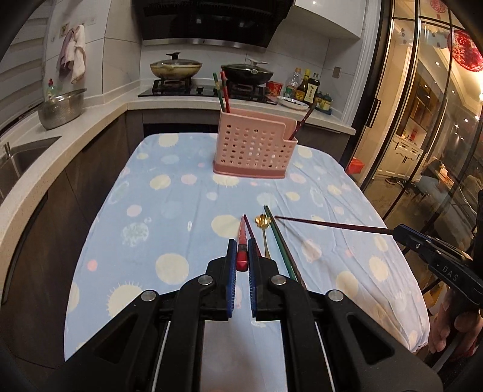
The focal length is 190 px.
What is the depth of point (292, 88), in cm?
119.0
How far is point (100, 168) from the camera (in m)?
0.55
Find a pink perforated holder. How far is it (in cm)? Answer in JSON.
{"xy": [254, 146], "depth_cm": 39.7}
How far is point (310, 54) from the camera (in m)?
1.12
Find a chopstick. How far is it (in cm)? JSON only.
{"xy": [215, 77], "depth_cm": 33.1}
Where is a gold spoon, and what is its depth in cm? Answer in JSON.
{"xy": [262, 221], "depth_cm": 33.2}
